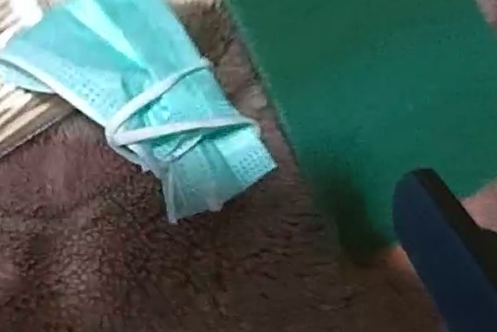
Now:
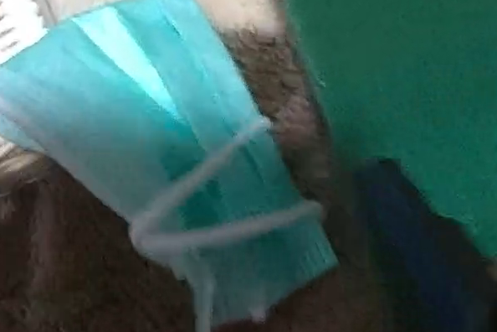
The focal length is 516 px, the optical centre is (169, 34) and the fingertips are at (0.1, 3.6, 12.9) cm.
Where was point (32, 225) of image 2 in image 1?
[47, 164]
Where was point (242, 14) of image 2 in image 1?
out of view
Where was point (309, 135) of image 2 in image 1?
[246, 74]
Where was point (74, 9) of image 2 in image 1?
out of view
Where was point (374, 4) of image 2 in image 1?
out of view
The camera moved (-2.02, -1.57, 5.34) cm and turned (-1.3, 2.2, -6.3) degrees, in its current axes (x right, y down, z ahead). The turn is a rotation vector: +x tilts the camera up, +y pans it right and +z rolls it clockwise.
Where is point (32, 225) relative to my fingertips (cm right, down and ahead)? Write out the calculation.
Same point in image 1: (47, 164)
Lens distortion: too large to triangulate
Depth by eye ≈ 13.5 cm
Right of the camera ≈ -3.9 cm
Down from the camera ≈ 5.4 cm
From the fingertips = (right, down, depth) − fingertips = (-3.9, 5.4, 13.5) − (0.1, 3.6, 12.9) = (-4.0, 1.8, 0.6) cm
Between the fingers? no
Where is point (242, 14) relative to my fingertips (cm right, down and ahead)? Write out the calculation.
Same point in image 1: out of view, so can't triangulate
Depth by eye ≈ 15.7 cm
Right of the camera = (x − centre x) × depth ÷ focal length = (242 − 169) × 15.7 ÷ 516 = 2.2 cm
Down from the camera = (y − centre y) × depth ÷ focal length = (14 − 34) × 15.7 ÷ 516 = -0.6 cm
From the fingertips = (right, down, depth) − fingertips = (2.2, -0.6, 15.7) − (0.1, 3.6, 12.9) = (2.1, -4.2, 2.8) cm
Between the fingers? no
